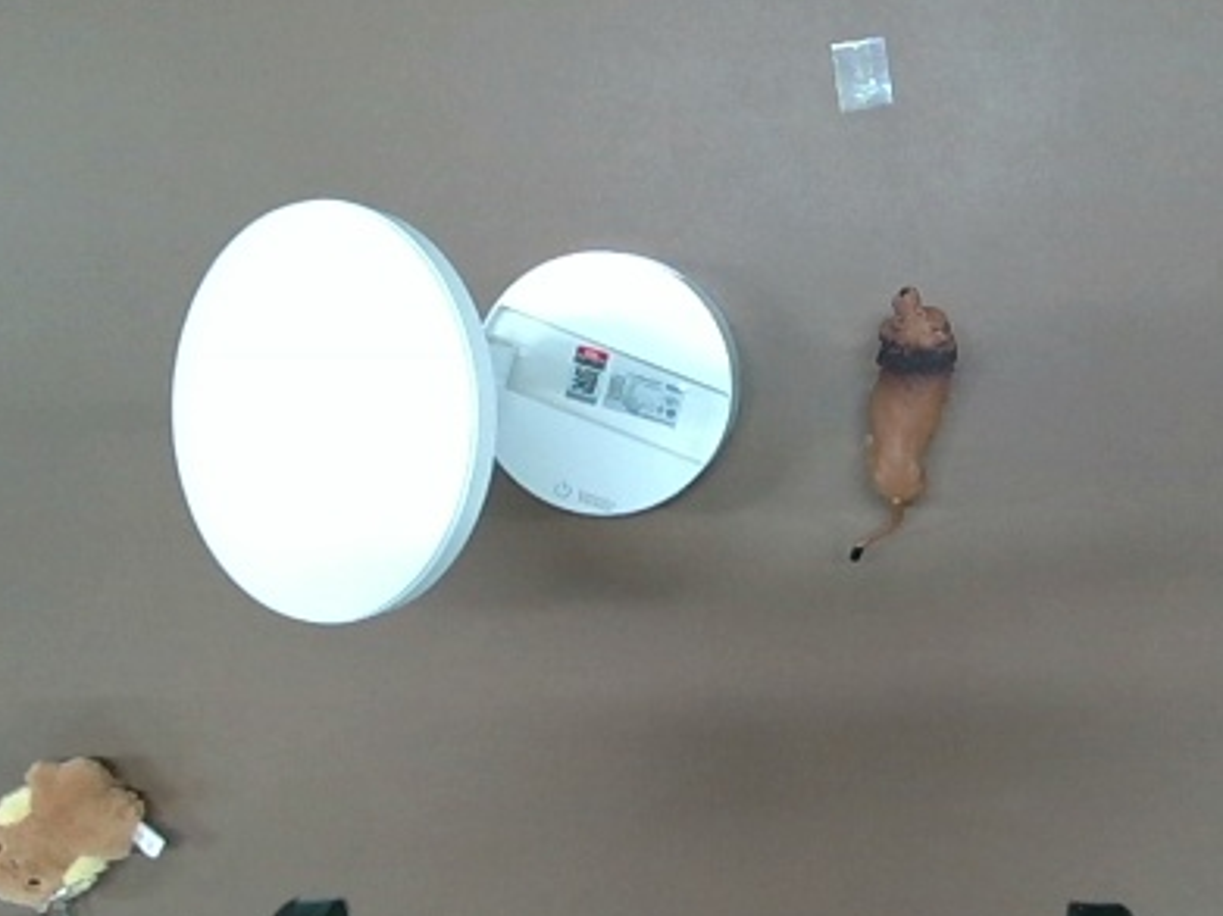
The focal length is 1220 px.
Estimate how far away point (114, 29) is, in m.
0.559
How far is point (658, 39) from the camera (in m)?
0.544
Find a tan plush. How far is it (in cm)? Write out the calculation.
Location: (45, 842)
Edge pixels: (16, 789), (95, 878)
Apparent size = √((95 - 16)² + (878 - 789)²) = 119 px
True size ≈ 5.7 cm
Depth = focal length · true size / apparent size = 1220 · 5.7 / 119 = 58.4 cm
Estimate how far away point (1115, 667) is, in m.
0.574
